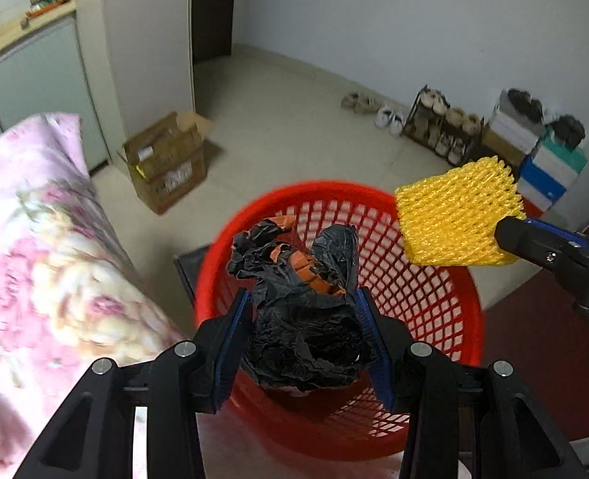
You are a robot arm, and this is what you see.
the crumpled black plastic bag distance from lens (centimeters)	10.0
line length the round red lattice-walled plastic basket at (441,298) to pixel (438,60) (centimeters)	162.6
